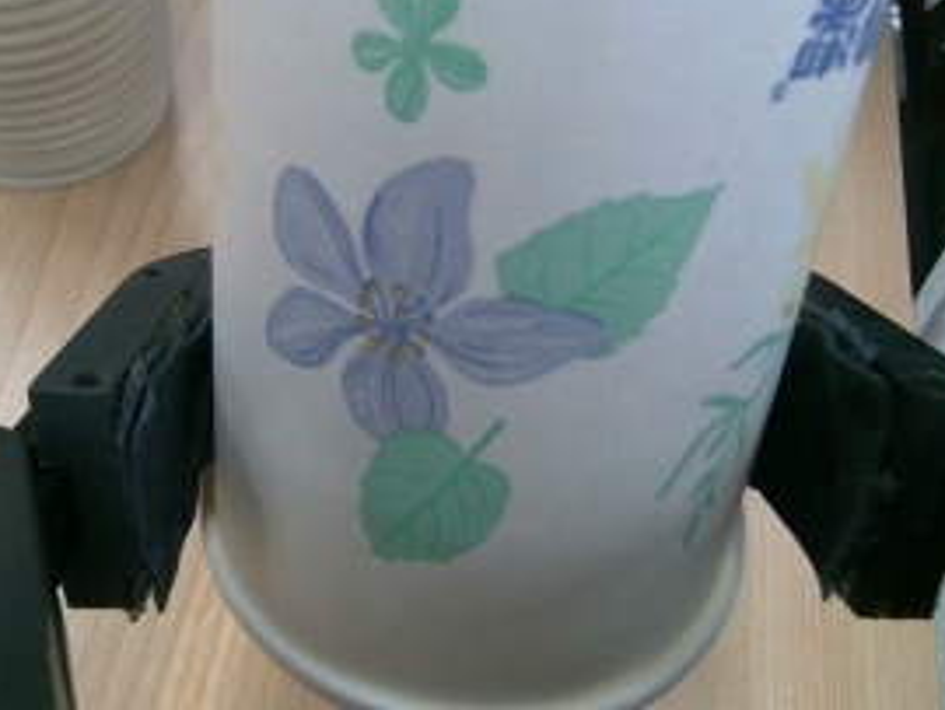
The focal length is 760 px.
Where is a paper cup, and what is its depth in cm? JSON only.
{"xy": [540, 57], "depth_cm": 5.0}
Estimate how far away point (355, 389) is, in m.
0.063
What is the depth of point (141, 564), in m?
0.072
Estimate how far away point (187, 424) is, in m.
0.081
